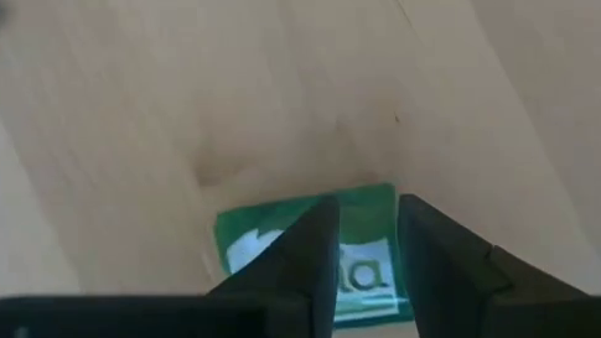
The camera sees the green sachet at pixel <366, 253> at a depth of 11.5 centimeters.
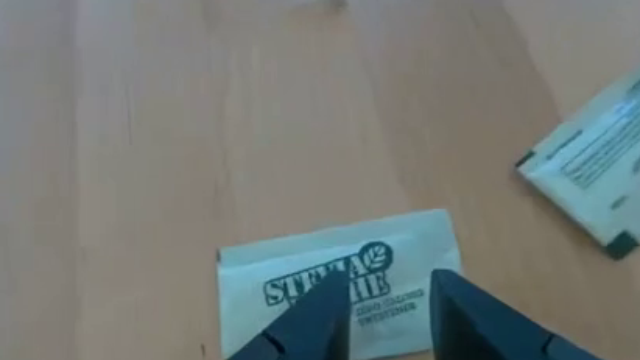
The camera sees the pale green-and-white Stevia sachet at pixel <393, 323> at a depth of 12.2 centimeters.
